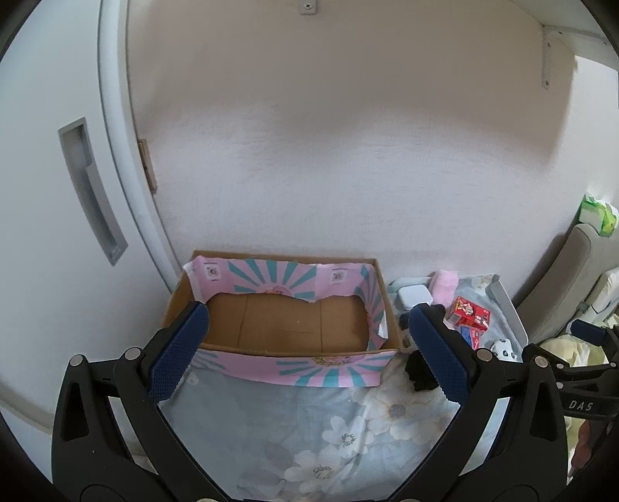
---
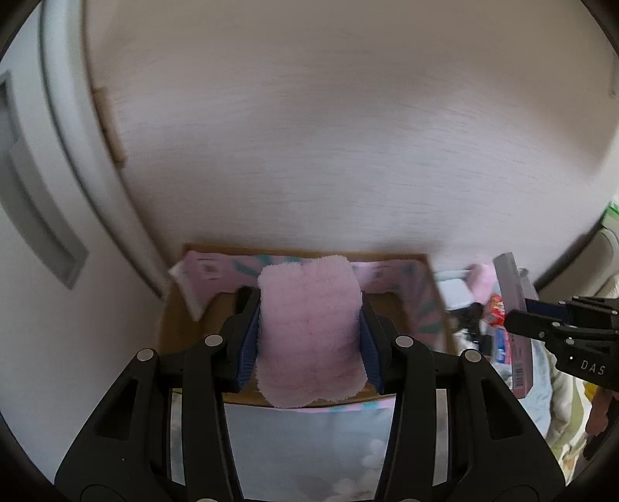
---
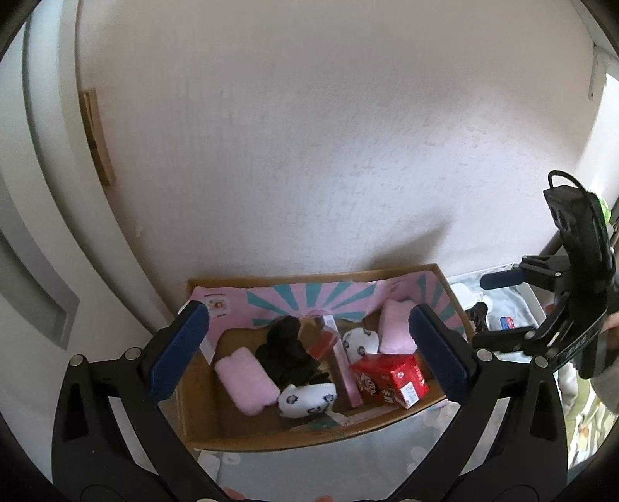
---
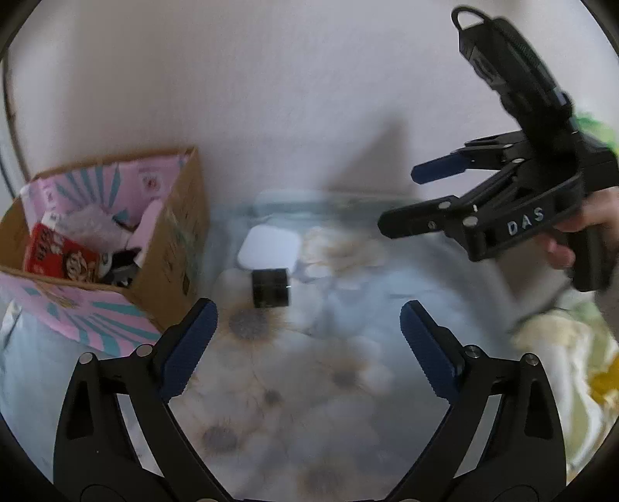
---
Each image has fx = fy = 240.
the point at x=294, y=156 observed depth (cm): 22.7
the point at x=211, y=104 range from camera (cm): 17.8
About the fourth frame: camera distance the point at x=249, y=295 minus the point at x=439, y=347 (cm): 15.1
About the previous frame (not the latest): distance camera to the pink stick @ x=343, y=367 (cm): 26.3
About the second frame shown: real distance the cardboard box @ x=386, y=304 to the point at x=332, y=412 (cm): 16.5
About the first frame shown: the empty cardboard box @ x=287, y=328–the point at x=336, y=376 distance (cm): 11.8
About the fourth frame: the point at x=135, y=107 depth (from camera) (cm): 15.7
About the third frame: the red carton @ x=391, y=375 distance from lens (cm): 18.1
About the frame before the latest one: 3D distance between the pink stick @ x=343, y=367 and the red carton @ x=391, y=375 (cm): 9.3
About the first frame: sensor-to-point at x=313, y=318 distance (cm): 39.9
